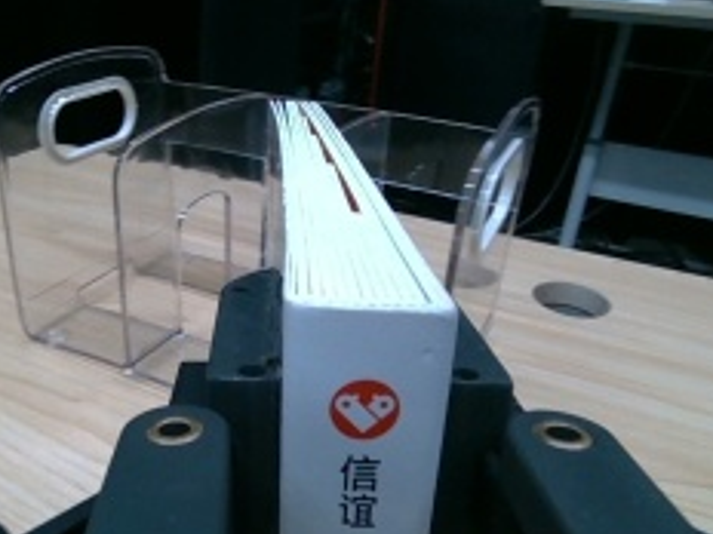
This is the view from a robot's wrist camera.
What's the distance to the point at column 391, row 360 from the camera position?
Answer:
around 0.071 meters
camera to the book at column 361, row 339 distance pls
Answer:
around 0.070 meters
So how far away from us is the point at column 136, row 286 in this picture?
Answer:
around 0.329 meters
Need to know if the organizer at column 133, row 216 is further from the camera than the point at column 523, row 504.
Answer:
yep
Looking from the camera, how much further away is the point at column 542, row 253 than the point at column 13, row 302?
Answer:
around 0.126 meters
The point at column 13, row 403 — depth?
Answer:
around 0.318 meters
